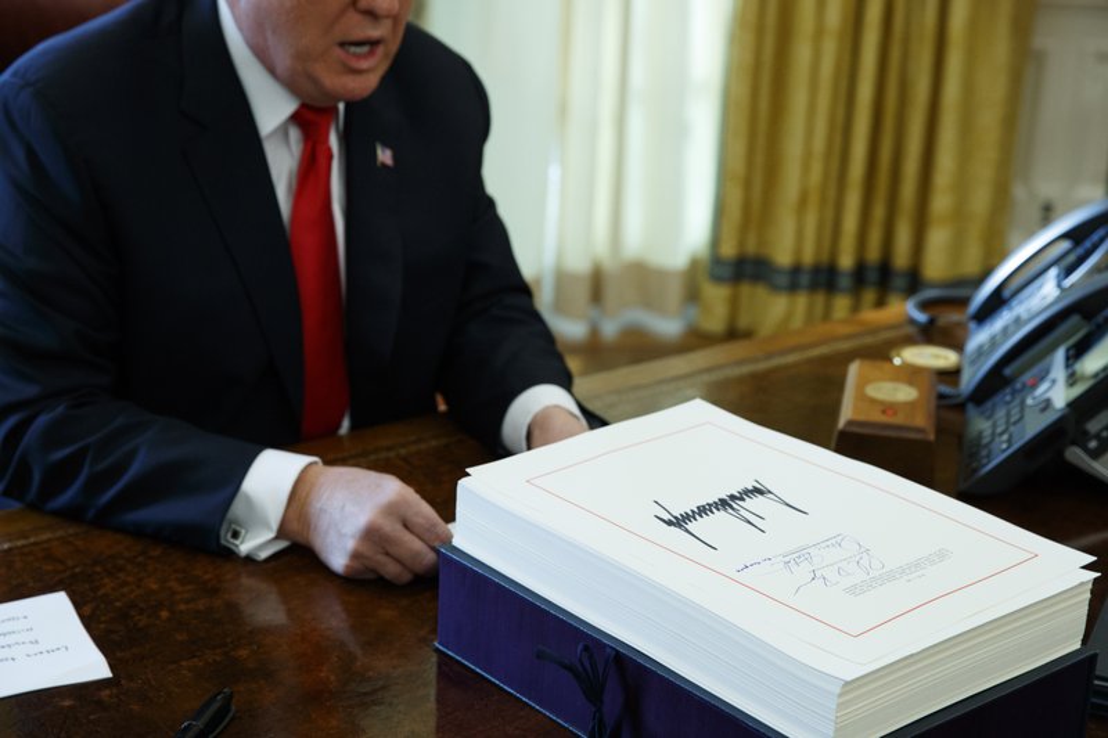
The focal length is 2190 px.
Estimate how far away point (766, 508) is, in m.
1.479
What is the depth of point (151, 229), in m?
1.949
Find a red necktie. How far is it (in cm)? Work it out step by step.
Pixel: (319, 277)
Edges: (308, 105), (324, 432)
Span in the image = sqrt((324 - 308)^2 + (432 - 105)^2) = 327 px
True span ≈ 30.6 cm
Depth = focal length * true span / span in the image = 2190 * 30.6 / 327 = 204.9 cm
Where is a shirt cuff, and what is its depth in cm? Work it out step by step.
Pixel: (262, 504)
Edges: (240, 555), (287, 452)
Span in the image = sqrt((287 - 240)^2 + (555 - 452)^2) = 113 px
True span ≈ 8.9 cm
Depth = focal length * true span / span in the image = 2190 * 8.9 / 113 = 172.5 cm
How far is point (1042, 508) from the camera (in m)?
1.813
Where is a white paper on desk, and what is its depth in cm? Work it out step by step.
Pixel: (783, 533)
Edges: (478, 467), (1087, 578)
Span in the image = sqrt((1087 - 478)^2 + (578 - 467)^2) = 619 px
True span ≈ 41.0 cm
Depth = focal length * true span / span in the image = 2190 * 41.0 / 619 = 145.1 cm
